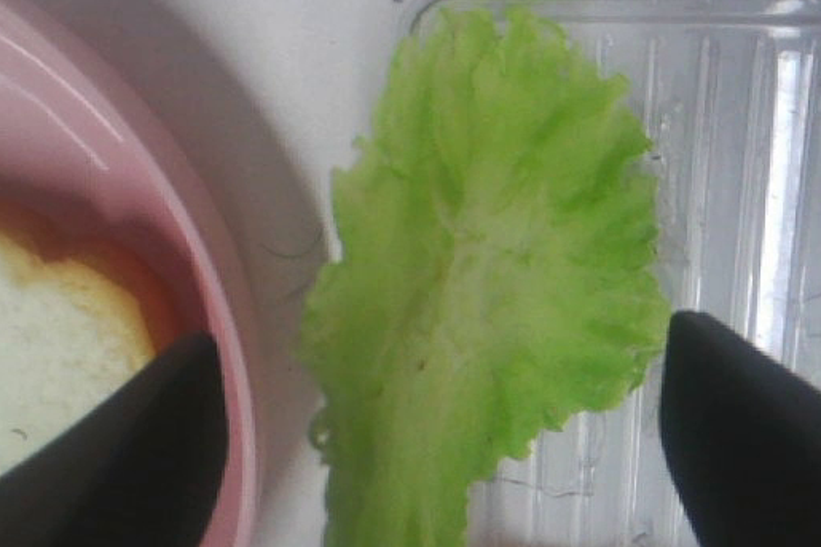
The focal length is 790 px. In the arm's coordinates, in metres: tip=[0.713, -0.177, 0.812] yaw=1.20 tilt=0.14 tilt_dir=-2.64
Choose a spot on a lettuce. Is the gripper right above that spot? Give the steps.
Lettuce: at (490, 305)
Where the gripper would land: (438, 329)
Offset right in the picture ≈ 0.009 m
Offset up in the picture ≈ -0.009 m (measured in the arm's xy plane; from this camera angle, the point appears above the landing spot)
Picture right, in the arm's axes = (cos(yaw), sin(yaw)) = (cos(1.20), sin(1.20)) = (0.362, 0.932)
Picture up, in the arm's axes = (-sin(yaw), cos(yaw)) = (-0.932, 0.362)
Move = offset right × picture right + offset up × picture up = 0.009 × (0.362, 0.932) + (-0.009) × (-0.932, 0.362) = (0.012, 0.005) m
New position = tip + move = (0.713, -0.177) + (0.012, 0.005) = (0.725, -0.172) m
Distance to move = √(0.012² + 0.005²) = 0.013 m
Lined up (within 0.02 m)? 0.013 < 0.02, so yes
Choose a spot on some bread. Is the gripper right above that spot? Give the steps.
Bread: at (37, 321)
Where the gripper would land: (438, 329)
Offset right in the picture ≈ -0.087 m
Offset up in the picture ≈ -0.014 m
Picture right, in the arm's axes = (cos(yaw), sin(yaw)) = (cos(1.20), sin(1.20)) = (0.362, 0.932)
Picture up, in the arm's axes = (-sin(yaw), cos(yaw)) = (-0.932, 0.362)
Move = offset right × picture right + offset up × picture up = -0.087 × (0.362, 0.932) + (-0.014) × (-0.932, 0.362) = (-0.018, -0.086) m
New position = tip + move = (0.713, -0.177) + (-0.018, -0.086) = (0.695, -0.263) m
Distance to move = √((-0.018)² + (-0.086)²) = 0.088 m
Lined up (within 0.02 m)? 0.088 ≥ 0.02, so no
